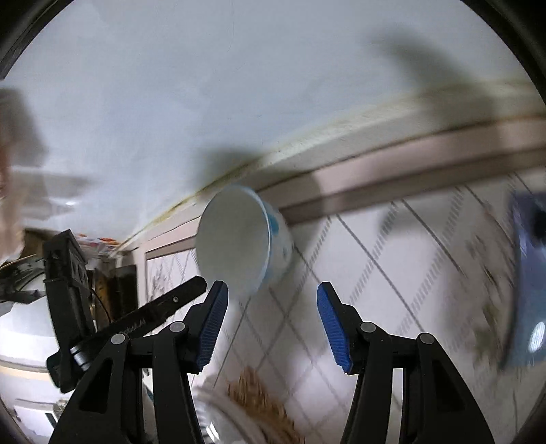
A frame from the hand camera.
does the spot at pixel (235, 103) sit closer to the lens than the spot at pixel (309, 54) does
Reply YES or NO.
NO.
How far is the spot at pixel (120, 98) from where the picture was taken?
Roughly 4.0 in.
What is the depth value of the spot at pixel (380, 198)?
Roughly 6.8 in.
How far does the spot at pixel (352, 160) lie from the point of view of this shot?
Roughly 7.6 in.
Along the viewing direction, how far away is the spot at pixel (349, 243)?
Roughly 7.4 in.
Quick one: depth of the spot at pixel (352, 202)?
Roughly 7.5 in.
